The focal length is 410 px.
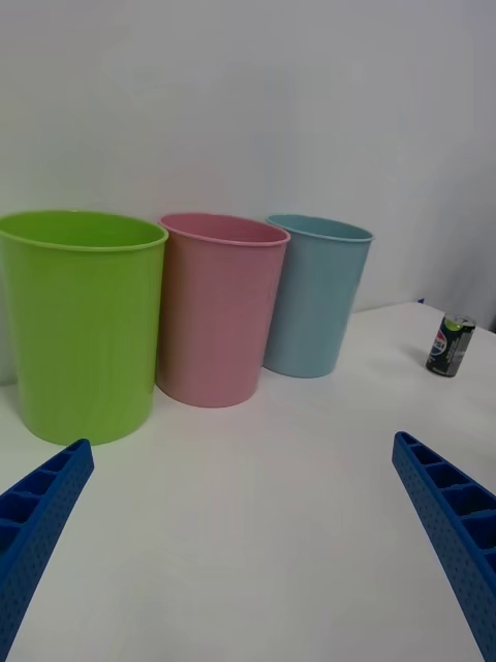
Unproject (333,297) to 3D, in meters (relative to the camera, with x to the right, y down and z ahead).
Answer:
(0.125, -0.051, 0.584)

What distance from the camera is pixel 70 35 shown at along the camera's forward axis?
0.419 metres

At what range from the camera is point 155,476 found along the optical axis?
16.09 inches

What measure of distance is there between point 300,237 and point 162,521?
0.382 meters

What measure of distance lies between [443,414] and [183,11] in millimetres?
618

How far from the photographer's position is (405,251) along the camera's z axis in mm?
956

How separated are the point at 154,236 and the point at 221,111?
0.222m

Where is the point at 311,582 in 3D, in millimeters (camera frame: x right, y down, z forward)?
(53, 202, 326)

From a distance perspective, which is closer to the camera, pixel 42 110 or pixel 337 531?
pixel 337 531

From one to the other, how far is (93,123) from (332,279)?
1.165ft

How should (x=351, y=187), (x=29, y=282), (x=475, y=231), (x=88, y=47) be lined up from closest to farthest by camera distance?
(x=29, y=282), (x=88, y=47), (x=351, y=187), (x=475, y=231)

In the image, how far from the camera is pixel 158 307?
0.447 metres

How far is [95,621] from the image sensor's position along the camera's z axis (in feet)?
0.917

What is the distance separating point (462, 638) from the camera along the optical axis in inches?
11.92

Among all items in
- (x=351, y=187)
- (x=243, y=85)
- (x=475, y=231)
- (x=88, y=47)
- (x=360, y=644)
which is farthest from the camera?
(x=475, y=231)

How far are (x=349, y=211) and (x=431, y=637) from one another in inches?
26.13

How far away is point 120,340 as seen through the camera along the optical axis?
0.403 metres

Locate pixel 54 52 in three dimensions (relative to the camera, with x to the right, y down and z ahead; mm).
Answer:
(-199, -291, 416)

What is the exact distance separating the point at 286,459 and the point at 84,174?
0.408m

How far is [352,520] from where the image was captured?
1.270ft

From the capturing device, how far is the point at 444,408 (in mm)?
600

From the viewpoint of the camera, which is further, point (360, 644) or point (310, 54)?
point (310, 54)

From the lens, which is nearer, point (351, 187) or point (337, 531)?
point (337, 531)
